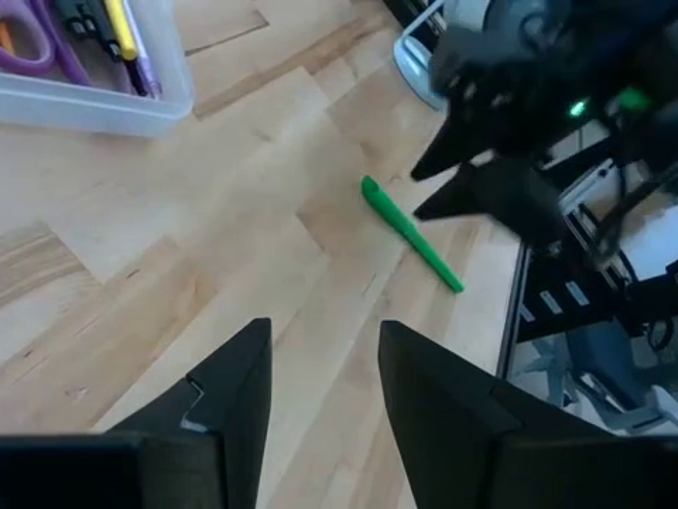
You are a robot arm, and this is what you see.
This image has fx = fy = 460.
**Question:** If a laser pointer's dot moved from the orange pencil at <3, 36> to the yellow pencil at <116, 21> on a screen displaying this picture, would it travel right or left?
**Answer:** right

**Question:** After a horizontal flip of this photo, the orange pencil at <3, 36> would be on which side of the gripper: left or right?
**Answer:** right

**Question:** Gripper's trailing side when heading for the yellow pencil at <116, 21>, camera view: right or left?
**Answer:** right

